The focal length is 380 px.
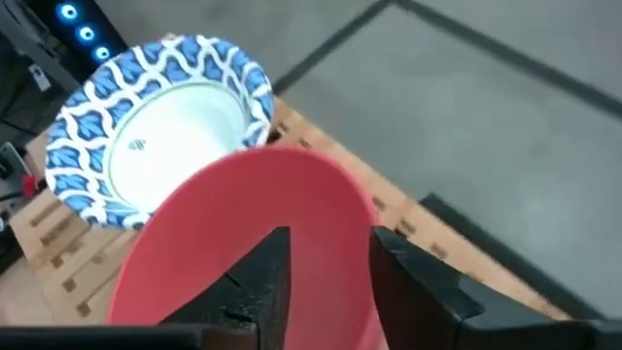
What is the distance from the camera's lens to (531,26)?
1.571 metres

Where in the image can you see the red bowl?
(247, 242)

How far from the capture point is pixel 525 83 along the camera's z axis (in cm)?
145.0

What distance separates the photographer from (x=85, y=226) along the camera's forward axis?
0.323m

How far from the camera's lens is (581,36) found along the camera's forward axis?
58.97 inches

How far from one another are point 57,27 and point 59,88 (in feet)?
0.875

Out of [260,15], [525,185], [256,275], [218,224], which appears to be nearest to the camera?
[256,275]

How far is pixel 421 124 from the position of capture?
145.5 centimetres

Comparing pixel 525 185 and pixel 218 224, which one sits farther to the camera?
pixel 525 185

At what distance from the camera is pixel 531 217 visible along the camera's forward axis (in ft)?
3.982

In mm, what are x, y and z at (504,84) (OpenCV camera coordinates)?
(736, -342, 1465)

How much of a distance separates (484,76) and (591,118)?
1.272 ft

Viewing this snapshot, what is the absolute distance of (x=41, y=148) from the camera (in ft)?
2.035

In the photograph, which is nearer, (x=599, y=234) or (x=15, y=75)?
(x=599, y=234)

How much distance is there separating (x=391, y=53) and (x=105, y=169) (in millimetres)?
1526

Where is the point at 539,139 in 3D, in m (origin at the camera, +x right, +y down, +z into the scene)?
(0.794, -0.121, 1.334)

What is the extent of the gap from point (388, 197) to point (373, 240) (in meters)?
0.189

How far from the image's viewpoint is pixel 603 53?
1445 millimetres
